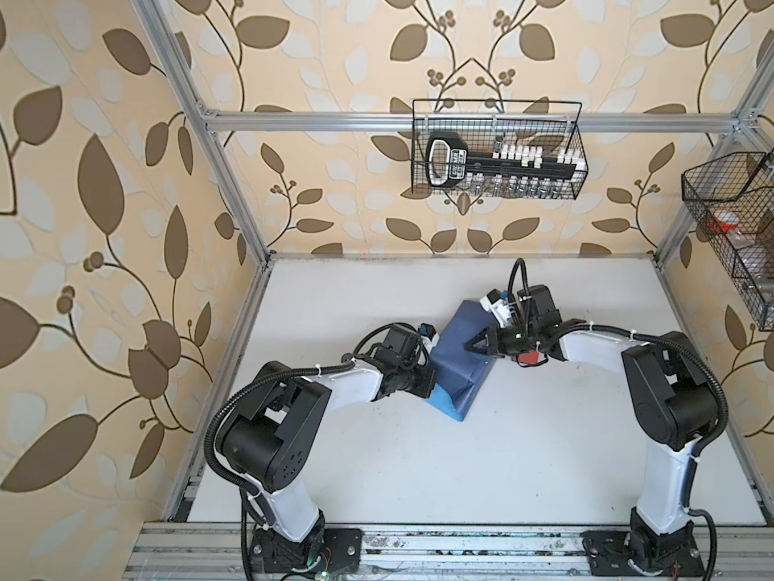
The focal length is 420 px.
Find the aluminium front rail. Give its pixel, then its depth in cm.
(511, 547), 76.2 cm
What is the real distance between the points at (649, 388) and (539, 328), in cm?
28.8
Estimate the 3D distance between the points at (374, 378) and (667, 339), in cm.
42.9
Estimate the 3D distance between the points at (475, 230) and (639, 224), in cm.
46.1
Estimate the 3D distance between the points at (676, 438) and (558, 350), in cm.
24.7
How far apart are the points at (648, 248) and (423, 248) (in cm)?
66.9
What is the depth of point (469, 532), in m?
0.78
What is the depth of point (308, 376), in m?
0.55
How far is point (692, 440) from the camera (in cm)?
55.3
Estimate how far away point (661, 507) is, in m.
0.62
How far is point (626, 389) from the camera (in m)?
0.57
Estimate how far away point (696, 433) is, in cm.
53.8
